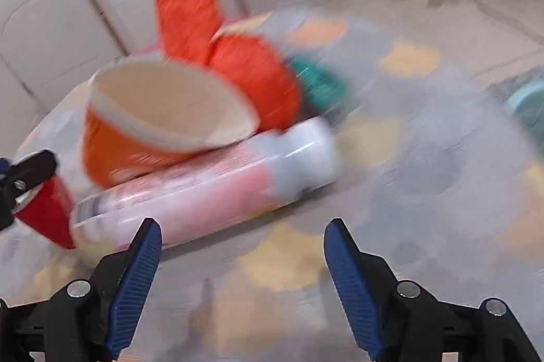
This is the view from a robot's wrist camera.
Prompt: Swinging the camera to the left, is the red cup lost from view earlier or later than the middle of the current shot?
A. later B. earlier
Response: A

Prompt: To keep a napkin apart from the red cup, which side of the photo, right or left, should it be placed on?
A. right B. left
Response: A

